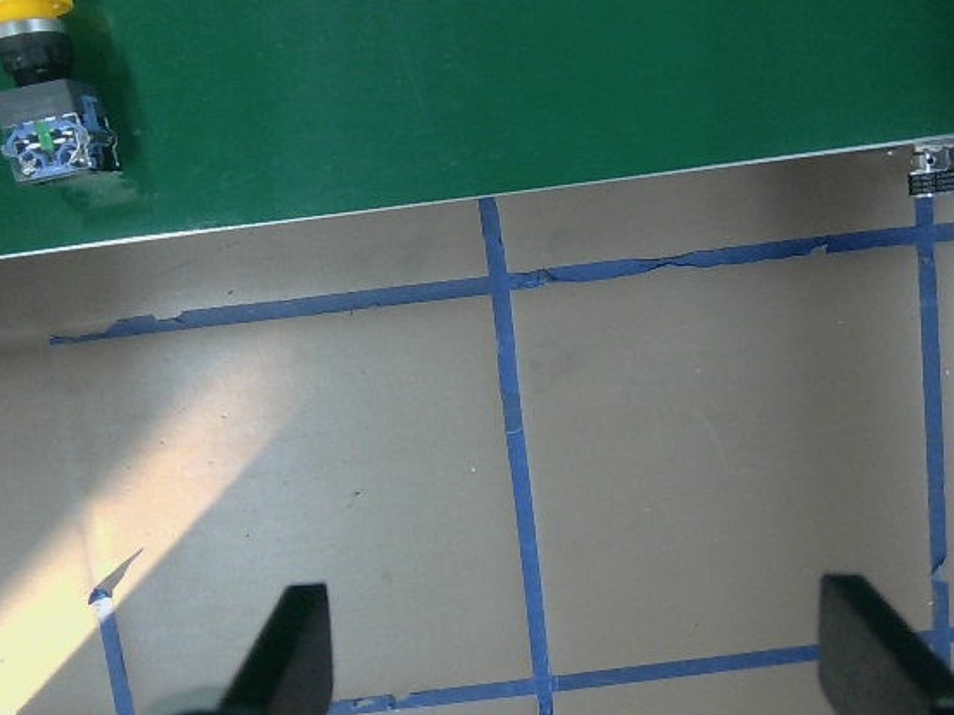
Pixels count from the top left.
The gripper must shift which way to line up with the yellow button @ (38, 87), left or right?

Left

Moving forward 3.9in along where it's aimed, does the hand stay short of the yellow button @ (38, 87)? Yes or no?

Yes

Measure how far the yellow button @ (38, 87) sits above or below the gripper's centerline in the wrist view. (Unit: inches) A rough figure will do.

Up 5in

